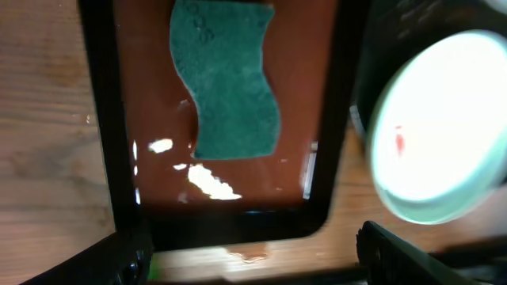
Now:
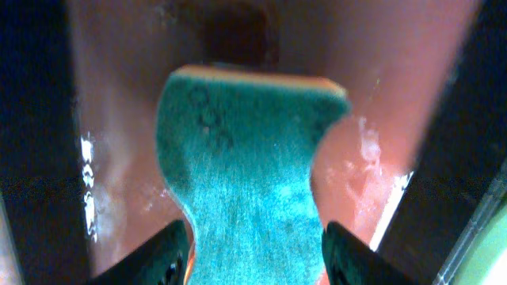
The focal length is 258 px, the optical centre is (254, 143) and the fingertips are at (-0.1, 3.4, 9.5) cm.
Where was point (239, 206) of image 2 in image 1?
[222, 80]
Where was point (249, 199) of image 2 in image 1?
[227, 75]
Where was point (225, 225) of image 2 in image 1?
[215, 96]
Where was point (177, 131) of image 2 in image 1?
[182, 32]
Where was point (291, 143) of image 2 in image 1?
[243, 34]
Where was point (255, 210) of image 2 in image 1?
[232, 82]
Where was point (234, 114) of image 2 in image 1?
[212, 18]
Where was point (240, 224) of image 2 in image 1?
[224, 93]
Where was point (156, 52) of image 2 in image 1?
out of view
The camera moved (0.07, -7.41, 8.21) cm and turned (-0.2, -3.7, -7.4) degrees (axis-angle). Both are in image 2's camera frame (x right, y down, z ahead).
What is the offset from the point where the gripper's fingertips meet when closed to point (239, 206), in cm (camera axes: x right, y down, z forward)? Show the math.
In image 1: (222, 80)
Lens distortion: small
Corrected for the turn = (222, 80) rotated by (0.2, 3.7, 7.4) degrees = (247, 77)
Shift in y = 77 - 206 = -129 px
Pixels from centre = 77 - 143 = -66 px
Depth = (focal length * move down - pixels from centre * move ahead) / shift = (258 * (-7.41) - (-66) * 8.21) / (-129) = (-1911.78 - (-541.86)) / (-129) = -1369.92 / (-129) = 10.6 cm
Right of the camera = (x - centre x) * depth / focal length = (239 - 254) * 10.6 / 258 = -0.6 cm
Down from the camera = (y - centre y) * depth / focal length = (206 - 143) * 10.6 / 258 = 2.6 cm
From the fingertips = (right, down, depth) - fingertips = (-0.6, 2.6, 10.6) - (-0.1, 3.4, 9.5) = (-0.5, -0.8, 1.1) cm
Between the fingers? maybe
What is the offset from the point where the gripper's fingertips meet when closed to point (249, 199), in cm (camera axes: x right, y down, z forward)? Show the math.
In image 1: (227, 75)
Lens distortion: small
Corrected for the turn = (227, 75) rotated by (0.2, 3.7, 7.4) degrees = (253, 72)
Shift in y = 72 - 199 = -127 px
Pixels from centre = 72 - 143 = -71 px
Depth = (focal length * move down - pixels from centre * move ahead) / shift = (258 * (-7.41) - (-71) * 8.21) / (-127) = (-1911.78 - (-582.91)) / (-127) = -1328.87 / (-127) = 10.5 cm
Right of the camera = (x - centre x) * depth / focal length = (249 - 254) * 10.5 / 258 = -0.2 cm
Down from the camera = (y - centre y) * depth / focal length = (199 - 143) * 10.5 / 258 = 2.3 cm
From the fingertips = (right, down, depth) - fingertips = (-0.2, 2.3, 10.5) - (-0.1, 3.4, 9.5) = (-0.1, -1.1, 1.0) cm
Between the fingers? maybe
